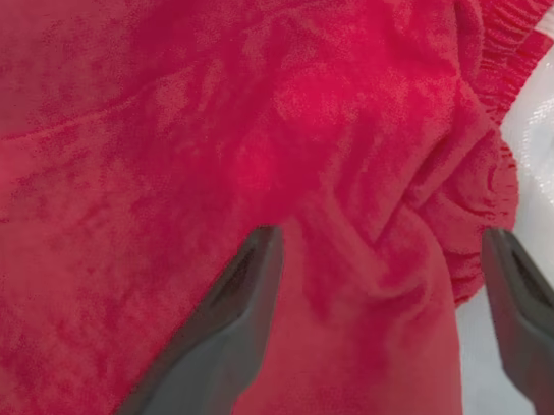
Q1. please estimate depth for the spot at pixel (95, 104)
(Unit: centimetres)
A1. 11 centimetres

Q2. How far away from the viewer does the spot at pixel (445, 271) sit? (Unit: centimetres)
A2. 14 centimetres

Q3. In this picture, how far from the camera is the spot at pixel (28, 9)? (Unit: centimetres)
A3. 10 centimetres

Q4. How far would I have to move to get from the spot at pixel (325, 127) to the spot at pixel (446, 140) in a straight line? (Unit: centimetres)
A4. 4 centimetres

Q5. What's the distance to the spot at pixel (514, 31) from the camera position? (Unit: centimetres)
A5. 14 centimetres

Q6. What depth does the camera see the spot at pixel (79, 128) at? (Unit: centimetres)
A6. 11 centimetres

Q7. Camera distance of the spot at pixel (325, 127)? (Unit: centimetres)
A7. 14 centimetres

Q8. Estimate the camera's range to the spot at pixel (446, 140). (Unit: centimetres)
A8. 14 centimetres

